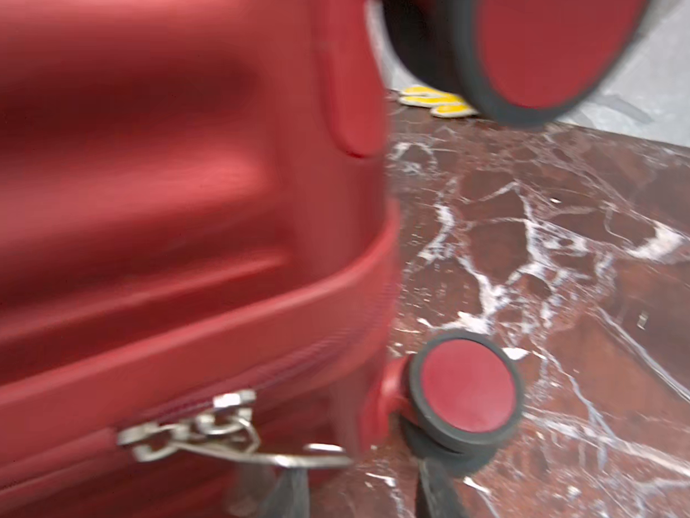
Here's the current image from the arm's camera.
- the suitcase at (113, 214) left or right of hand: Left.
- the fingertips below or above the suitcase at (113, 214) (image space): Below.
